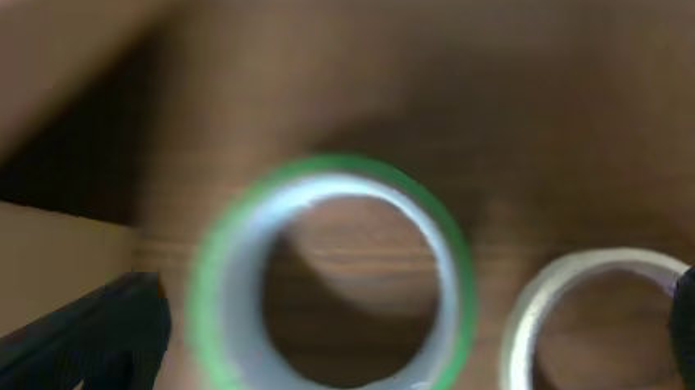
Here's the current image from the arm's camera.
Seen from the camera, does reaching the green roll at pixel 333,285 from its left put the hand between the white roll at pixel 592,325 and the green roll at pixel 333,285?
no
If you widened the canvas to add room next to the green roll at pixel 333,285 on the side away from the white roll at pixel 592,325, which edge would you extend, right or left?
left
